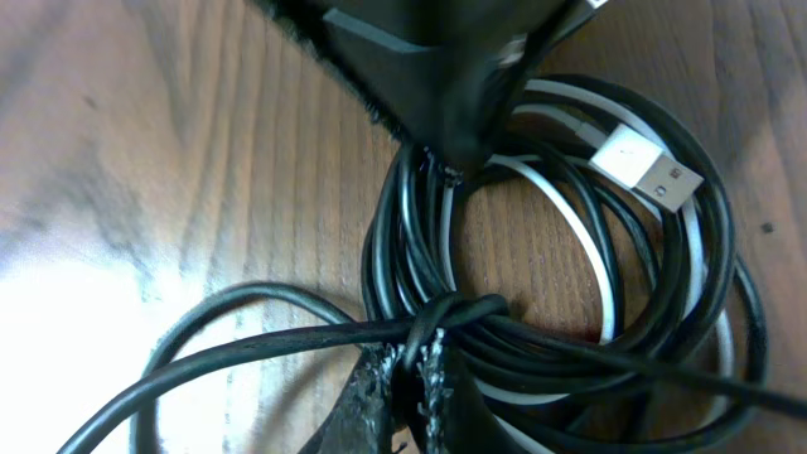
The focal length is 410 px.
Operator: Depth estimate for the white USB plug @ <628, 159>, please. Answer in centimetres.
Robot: 10.9 centimeters
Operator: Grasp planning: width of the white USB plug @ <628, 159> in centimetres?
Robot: 1.3 centimeters
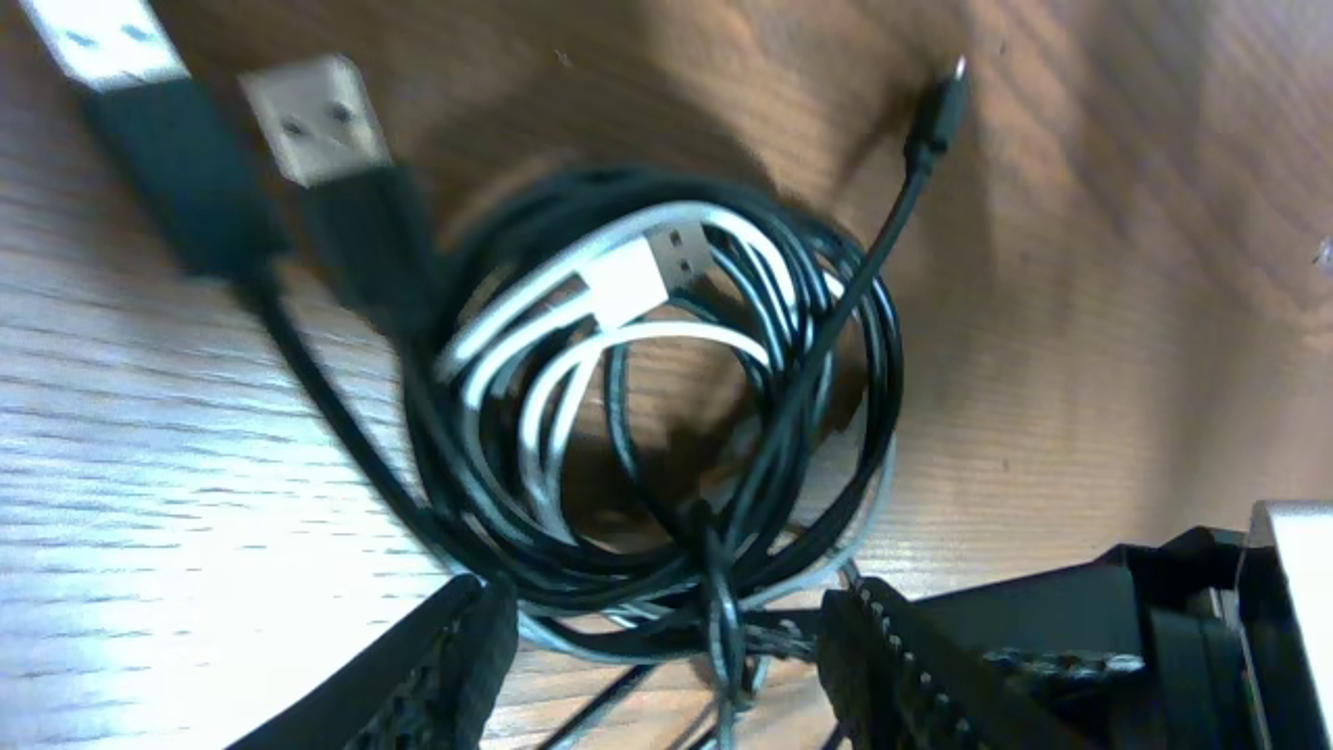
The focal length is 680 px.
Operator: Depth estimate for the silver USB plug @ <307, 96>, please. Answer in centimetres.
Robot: 10.6 centimeters
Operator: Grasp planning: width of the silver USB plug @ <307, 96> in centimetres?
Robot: 1.7 centimeters
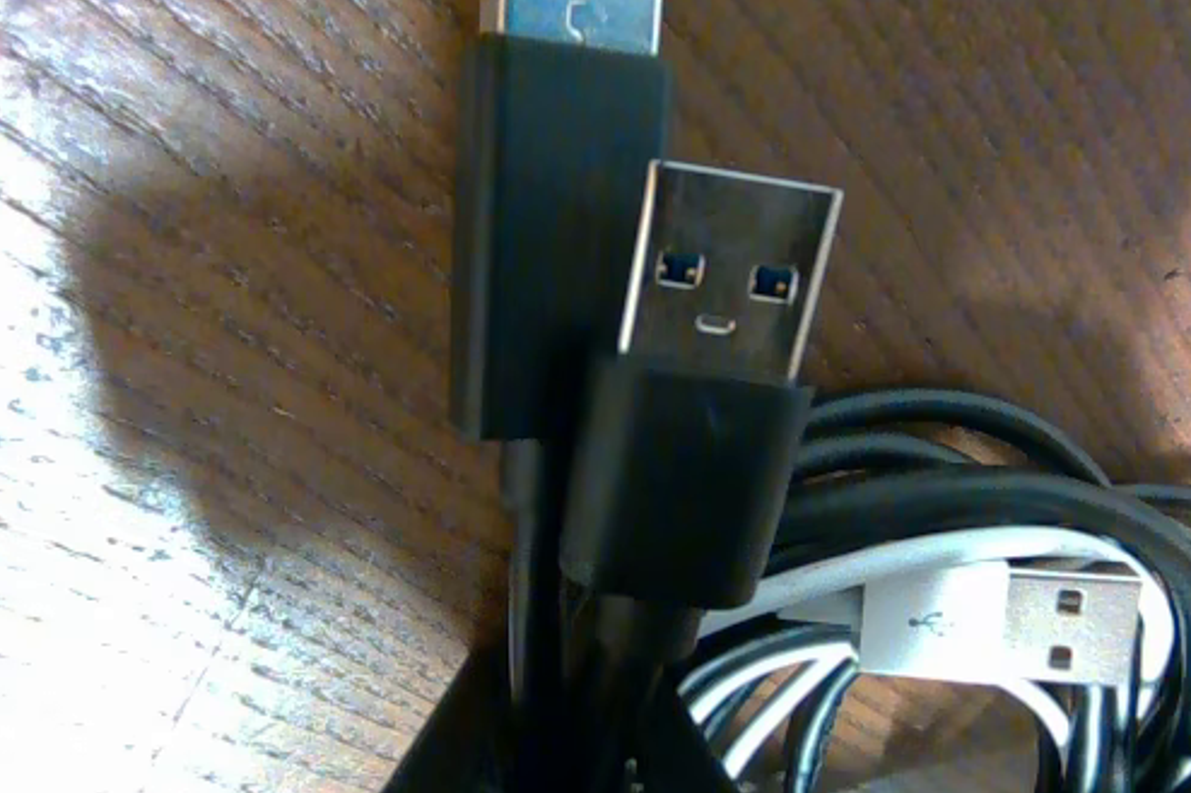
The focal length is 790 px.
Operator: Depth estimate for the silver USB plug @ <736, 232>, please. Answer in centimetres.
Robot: 5.5 centimeters
